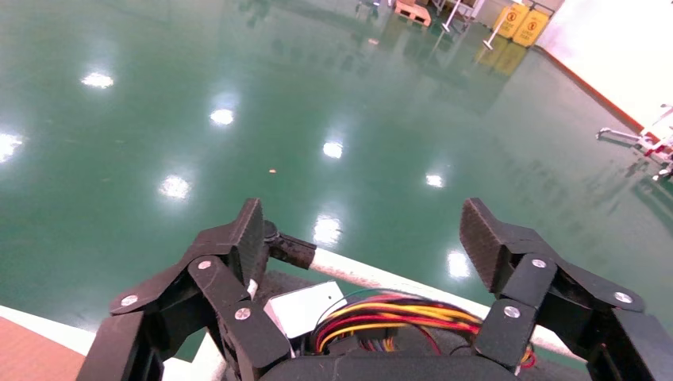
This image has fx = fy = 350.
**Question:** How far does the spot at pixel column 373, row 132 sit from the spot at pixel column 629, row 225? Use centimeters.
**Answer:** About 249.7 cm

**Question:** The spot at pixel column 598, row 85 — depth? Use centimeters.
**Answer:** About 591.0 cm

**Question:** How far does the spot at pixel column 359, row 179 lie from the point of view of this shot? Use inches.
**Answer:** About 84.7 in

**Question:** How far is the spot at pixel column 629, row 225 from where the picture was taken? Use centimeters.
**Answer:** About 307.4 cm

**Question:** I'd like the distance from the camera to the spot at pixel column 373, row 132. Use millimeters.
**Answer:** About 2657 mm

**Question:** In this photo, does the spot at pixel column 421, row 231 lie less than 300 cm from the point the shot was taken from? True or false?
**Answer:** True

